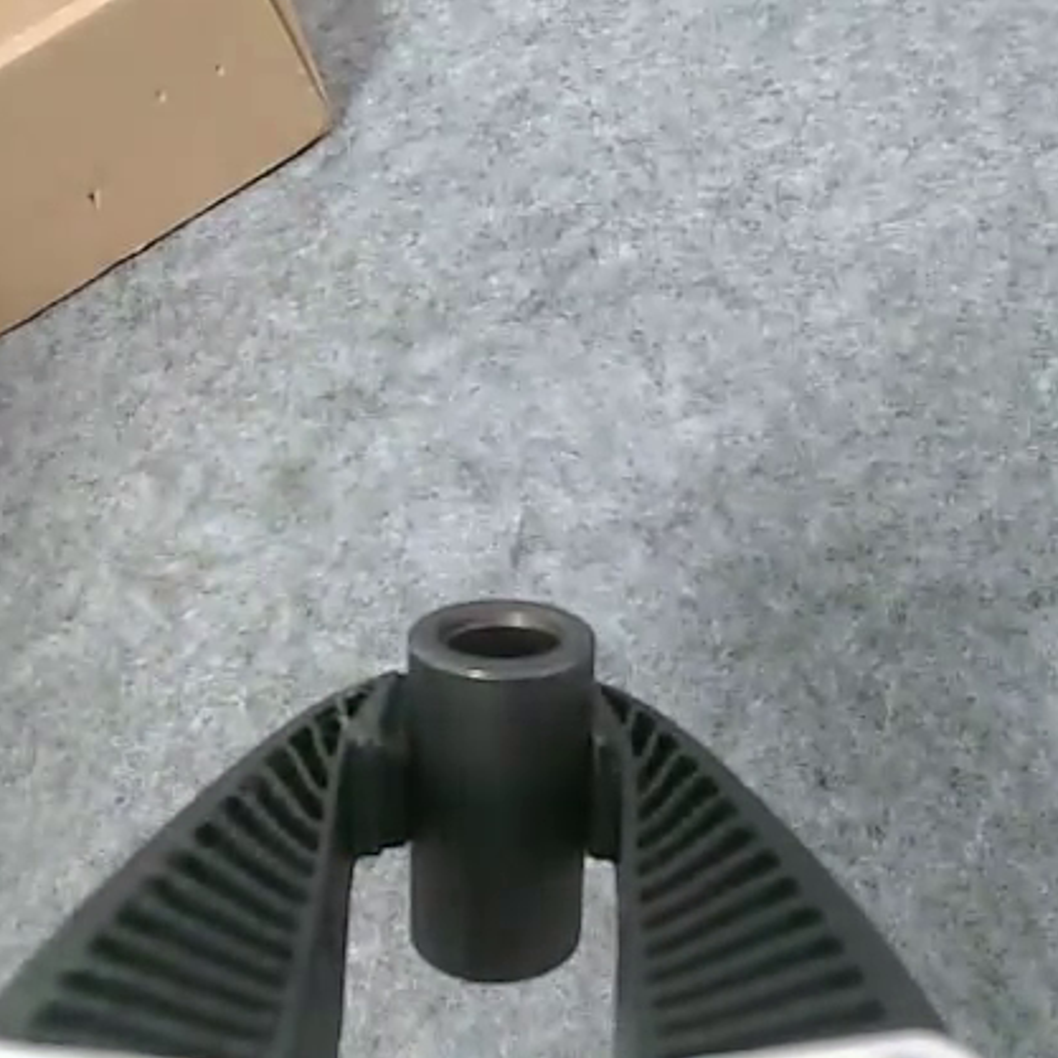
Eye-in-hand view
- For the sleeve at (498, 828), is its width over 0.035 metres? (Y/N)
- N
